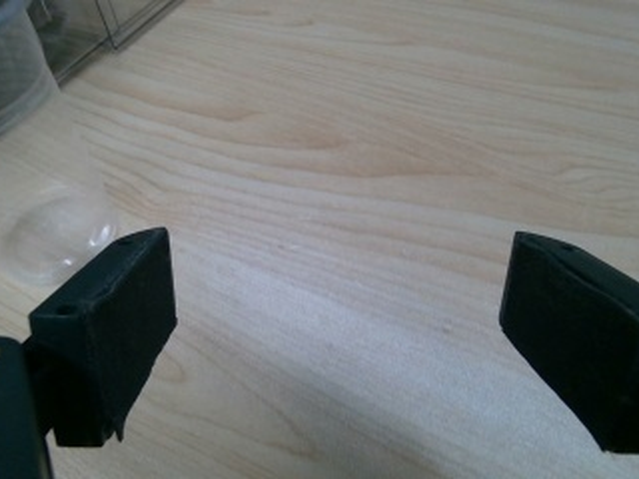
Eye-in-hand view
Between the surface at (196, 176) and the surface at (146, 412), the nearer to the camera turns out to be the surface at (146, 412).
Between the surface at (342, 270) and the surface at (154, 388), the nearer to the camera turns out to be the surface at (154, 388).
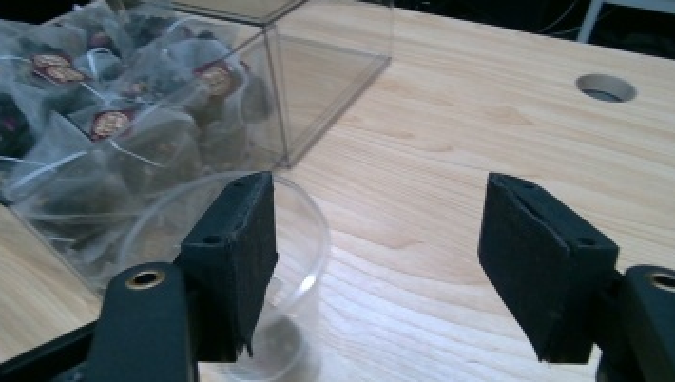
Between the surface at (670, 215) and the surface at (622, 352), the nearer to the camera turns out to be the surface at (622, 352).
Between the surface at (495, 363) and the surface at (244, 94), the nearer to the camera turns out to be the surface at (495, 363).
